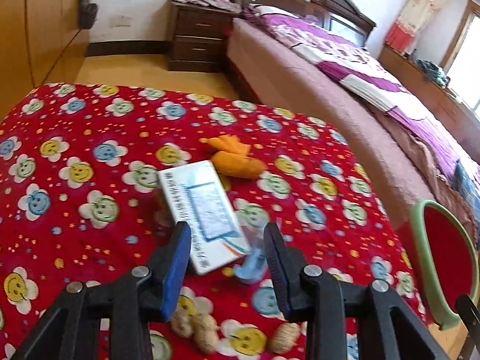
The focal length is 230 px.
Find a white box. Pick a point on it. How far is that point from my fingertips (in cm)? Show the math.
Where the fingertips would meet: pixel (229, 229), depth ≈ 13.1 cm
White box: pixel (196, 199), depth ≈ 18.2 cm
Ahead = object depth - fingertip depth = 18.2 - 13.1 = 5.1 cm
Right of the fingertips ≈ -2.7 cm
Down from the fingertips ≈ -1.1 cm
Straight-line distance = sqrt(ahead^2 + right^2 + down^2) = sqrt(5.1^2 + (-2.7)^2 + (-1.1)^2) = 5.9 cm
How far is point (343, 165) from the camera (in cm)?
32.4
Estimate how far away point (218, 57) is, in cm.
157.5
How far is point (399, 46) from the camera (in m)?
2.201
